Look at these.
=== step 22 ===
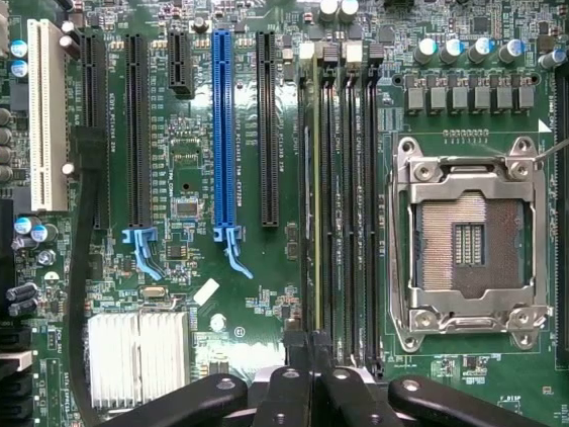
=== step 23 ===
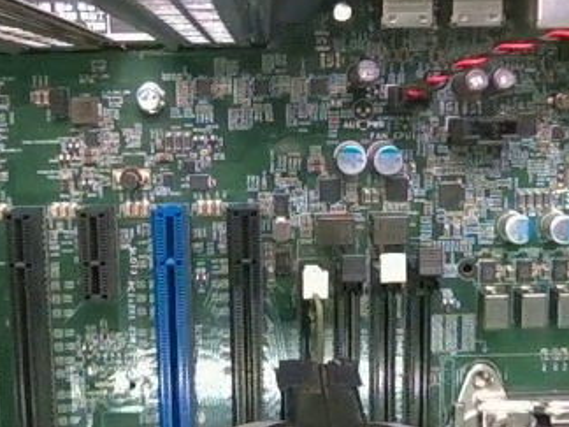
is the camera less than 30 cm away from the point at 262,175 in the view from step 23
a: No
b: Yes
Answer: b
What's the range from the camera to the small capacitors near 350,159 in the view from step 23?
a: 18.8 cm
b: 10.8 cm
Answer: a
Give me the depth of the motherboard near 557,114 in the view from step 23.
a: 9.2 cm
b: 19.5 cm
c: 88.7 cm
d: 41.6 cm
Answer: b
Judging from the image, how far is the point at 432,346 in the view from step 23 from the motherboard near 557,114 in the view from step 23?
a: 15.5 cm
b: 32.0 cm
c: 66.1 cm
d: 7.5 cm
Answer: d
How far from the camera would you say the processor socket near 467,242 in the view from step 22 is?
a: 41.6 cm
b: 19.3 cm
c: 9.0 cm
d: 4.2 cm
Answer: b
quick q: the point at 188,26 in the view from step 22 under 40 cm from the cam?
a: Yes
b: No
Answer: a
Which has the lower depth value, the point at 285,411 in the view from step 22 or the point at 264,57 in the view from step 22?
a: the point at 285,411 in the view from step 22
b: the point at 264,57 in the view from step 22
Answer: a
